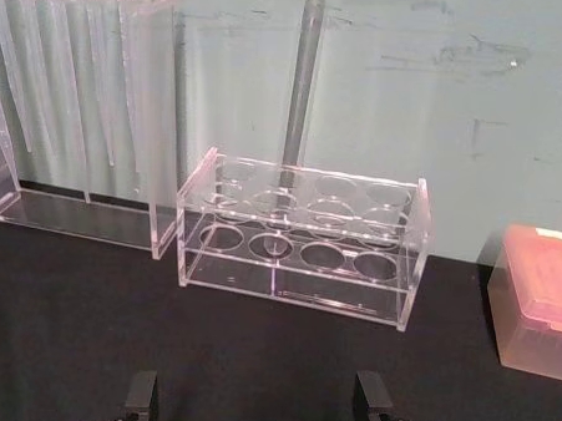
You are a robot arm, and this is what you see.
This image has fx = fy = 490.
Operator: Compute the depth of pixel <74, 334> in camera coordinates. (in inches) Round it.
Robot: approx. 11 inches
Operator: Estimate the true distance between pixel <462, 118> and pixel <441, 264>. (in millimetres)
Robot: approx. 113 millimetres
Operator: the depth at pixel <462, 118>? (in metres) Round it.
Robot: approx. 0.34 metres
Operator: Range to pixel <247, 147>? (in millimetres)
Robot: approx. 381 millimetres
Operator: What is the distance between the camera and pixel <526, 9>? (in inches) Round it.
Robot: approx. 12 inches
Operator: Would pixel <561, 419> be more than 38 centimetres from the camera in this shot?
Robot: no
